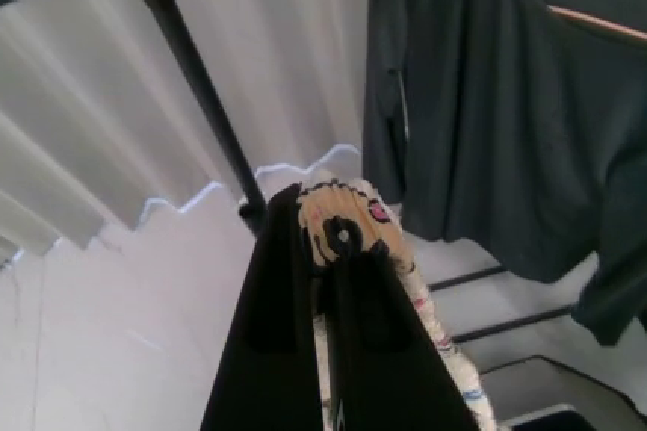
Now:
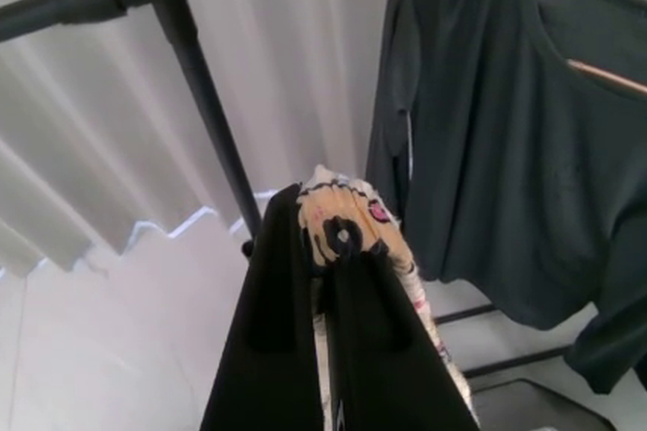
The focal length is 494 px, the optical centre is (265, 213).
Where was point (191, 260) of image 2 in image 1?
[202, 234]
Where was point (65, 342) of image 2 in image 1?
[85, 317]
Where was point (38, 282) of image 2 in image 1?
[56, 260]
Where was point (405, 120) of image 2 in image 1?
[397, 80]
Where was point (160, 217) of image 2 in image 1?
[170, 192]
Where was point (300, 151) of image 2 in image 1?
[304, 122]
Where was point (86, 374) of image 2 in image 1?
[106, 347]
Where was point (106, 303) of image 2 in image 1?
[122, 278]
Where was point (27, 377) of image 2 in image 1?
[50, 351]
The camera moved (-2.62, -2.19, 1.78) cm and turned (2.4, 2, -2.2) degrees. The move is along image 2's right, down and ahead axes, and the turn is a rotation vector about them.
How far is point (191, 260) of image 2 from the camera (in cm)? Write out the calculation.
In image 1: (202, 234)
Lens distortion: small
Without the rotation = (202, 234) rotated by (-2.4, -2, 2.2) degrees = (183, 252)
Shift in x = 183 - 191 = -8 px, too small to triangulate
Depth by eye ≈ 150.1 cm
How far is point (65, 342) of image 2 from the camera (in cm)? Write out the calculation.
In image 1: (85, 317)
Lens distortion: small
Without the rotation = (85, 317) rotated by (-2.4, -2, 2.2) degrees = (59, 333)
Shift in y = 333 - 342 = -9 px, too small to triangulate
Depth by eye ≈ 144.4 cm
